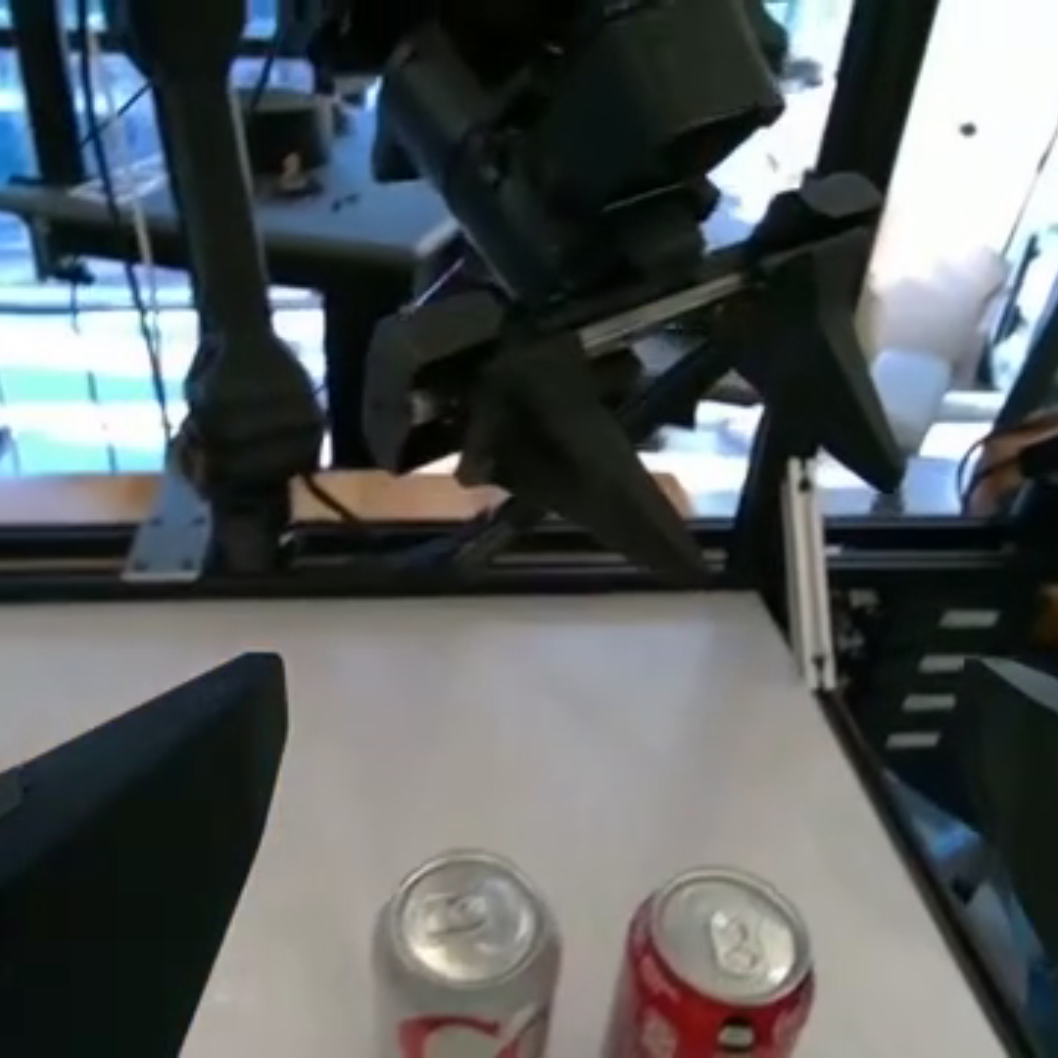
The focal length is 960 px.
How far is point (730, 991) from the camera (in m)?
0.304
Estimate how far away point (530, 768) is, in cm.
54.0
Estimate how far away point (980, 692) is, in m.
0.100
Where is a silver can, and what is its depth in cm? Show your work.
Pixel: (456, 947)
Edge pixels: (374, 953), (559, 953)
Size in pixels = 559 − 374 = 185 px
Actual size ≈ 6.1 cm
Depth = focal length × actual size ÷ size in pixels = 960 × 6.1 ÷ 185 = 31.7 cm
